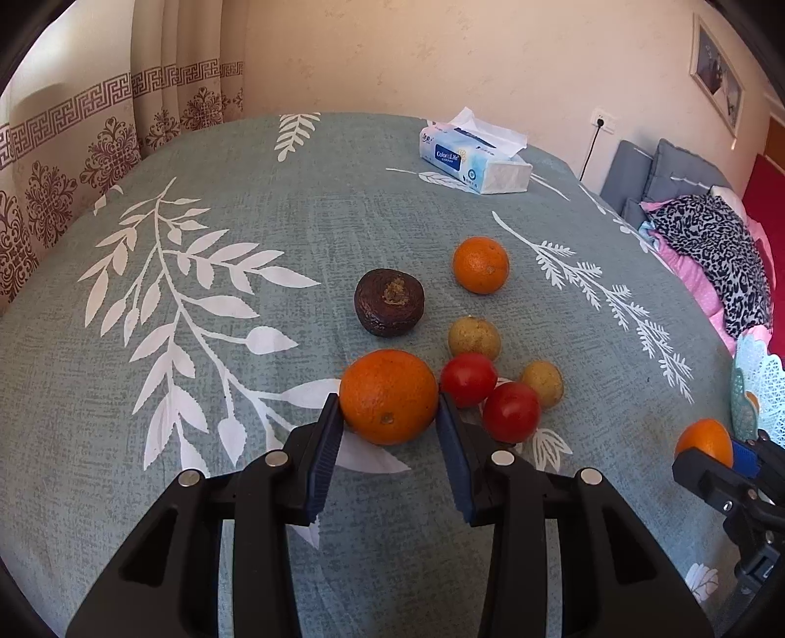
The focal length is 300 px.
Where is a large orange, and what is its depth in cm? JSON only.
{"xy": [388, 393], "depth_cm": 10.7}
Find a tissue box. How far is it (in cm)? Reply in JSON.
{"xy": [461, 153], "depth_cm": 29.8}
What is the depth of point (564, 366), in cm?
16.8
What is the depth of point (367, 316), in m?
0.156
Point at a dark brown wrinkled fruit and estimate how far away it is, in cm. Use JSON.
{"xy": [388, 298], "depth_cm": 15.9}
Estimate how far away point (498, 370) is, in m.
0.162
